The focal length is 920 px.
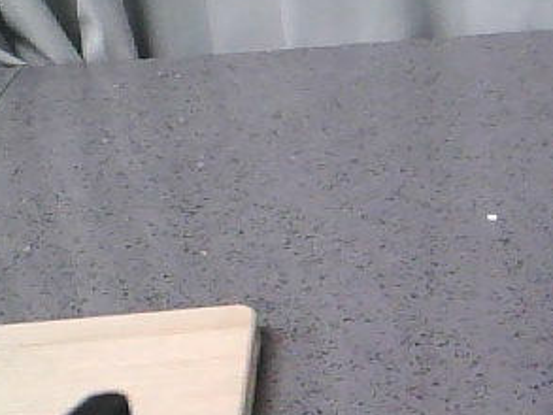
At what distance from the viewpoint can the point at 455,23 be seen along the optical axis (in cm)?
69.5

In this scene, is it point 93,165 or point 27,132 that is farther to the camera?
point 27,132

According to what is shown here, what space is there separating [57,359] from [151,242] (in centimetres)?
11.1

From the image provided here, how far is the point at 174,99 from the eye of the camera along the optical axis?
65.6 cm

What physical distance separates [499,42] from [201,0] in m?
0.232

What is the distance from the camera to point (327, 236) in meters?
0.493

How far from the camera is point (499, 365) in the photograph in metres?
0.393

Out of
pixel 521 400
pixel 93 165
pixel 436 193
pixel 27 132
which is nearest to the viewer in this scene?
pixel 521 400

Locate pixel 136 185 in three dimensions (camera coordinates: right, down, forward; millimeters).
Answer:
(-81, -13, 565)

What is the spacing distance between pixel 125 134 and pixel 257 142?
90 millimetres

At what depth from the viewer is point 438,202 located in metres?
0.505

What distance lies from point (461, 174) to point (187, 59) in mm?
268

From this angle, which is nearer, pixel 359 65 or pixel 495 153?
pixel 495 153

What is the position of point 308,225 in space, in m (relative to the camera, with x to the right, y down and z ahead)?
(0.017, 0.010, 0.504)

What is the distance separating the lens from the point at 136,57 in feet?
2.409

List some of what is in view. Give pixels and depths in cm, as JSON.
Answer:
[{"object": "tabletop", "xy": [552, 238], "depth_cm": 46.1}]

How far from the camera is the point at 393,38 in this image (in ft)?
2.293

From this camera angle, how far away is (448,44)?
675mm
